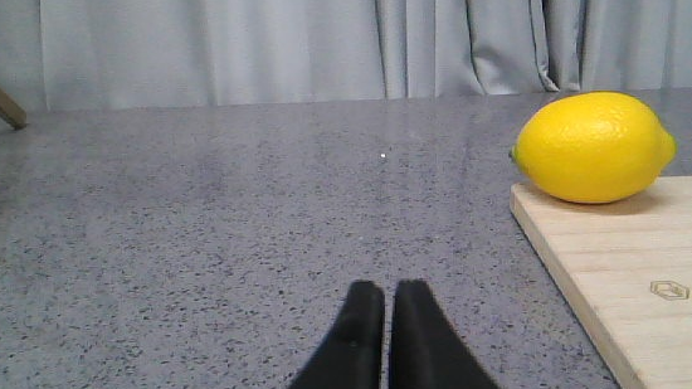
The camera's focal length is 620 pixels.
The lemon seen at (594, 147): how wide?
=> Approximately 2.9 inches
